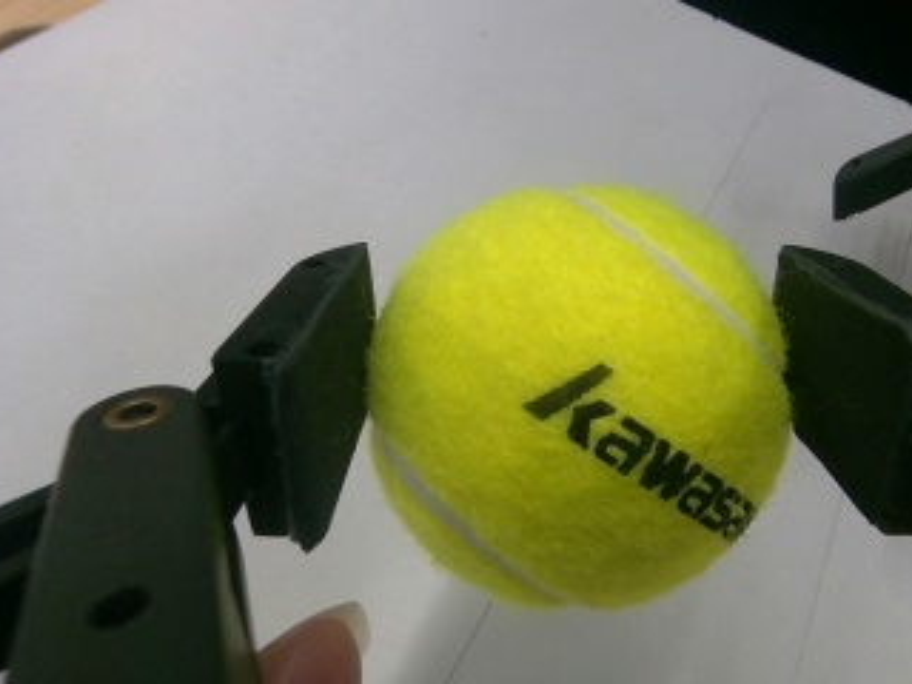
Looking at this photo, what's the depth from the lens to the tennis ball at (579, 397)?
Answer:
About 76 millimeters
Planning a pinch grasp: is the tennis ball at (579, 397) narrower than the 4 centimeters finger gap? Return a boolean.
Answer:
False
